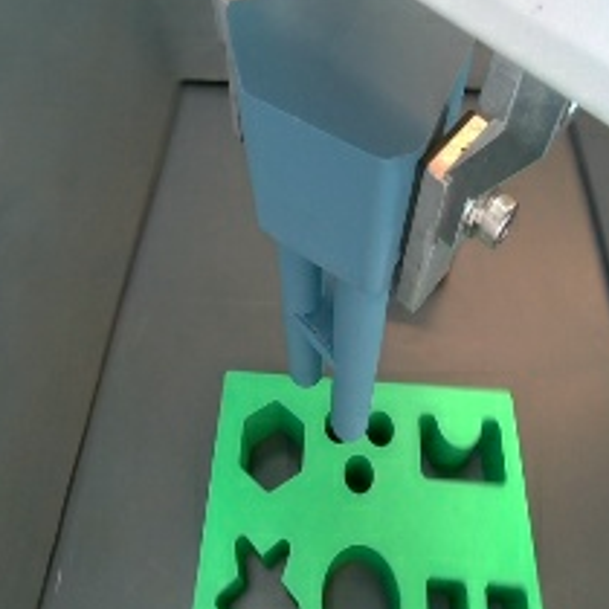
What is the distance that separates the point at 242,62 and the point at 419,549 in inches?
10.90

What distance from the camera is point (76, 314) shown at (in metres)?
0.419

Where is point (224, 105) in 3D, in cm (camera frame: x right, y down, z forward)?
(-10.3, -19.3, 57.8)

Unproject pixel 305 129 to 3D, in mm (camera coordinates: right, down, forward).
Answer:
(0, -36, 124)

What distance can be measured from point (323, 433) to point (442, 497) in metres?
0.092

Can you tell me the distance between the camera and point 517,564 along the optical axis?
312 mm

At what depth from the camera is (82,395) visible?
40.7 centimetres

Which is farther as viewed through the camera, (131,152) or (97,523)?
(131,152)

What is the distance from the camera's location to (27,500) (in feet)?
1.175

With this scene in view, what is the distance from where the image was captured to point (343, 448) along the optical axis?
0.346m

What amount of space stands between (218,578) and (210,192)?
31.8 centimetres

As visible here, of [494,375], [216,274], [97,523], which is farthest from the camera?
[216,274]

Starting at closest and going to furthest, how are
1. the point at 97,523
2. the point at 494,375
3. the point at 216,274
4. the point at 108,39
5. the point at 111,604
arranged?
the point at 111,604 < the point at 97,523 < the point at 494,375 < the point at 216,274 < the point at 108,39

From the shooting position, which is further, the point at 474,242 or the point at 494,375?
the point at 474,242

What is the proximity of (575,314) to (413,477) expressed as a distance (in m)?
0.232

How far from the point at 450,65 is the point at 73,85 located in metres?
0.453

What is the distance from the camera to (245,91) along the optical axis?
0.127m

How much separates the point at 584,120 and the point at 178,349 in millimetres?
505

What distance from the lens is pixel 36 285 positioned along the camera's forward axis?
39.7 cm

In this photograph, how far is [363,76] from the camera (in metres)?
0.129

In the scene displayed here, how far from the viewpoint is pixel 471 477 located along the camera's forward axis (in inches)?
15.01

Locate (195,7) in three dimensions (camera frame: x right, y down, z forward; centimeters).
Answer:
(-14.0, -28.7, 57.0)

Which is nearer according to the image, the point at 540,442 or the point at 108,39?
the point at 540,442
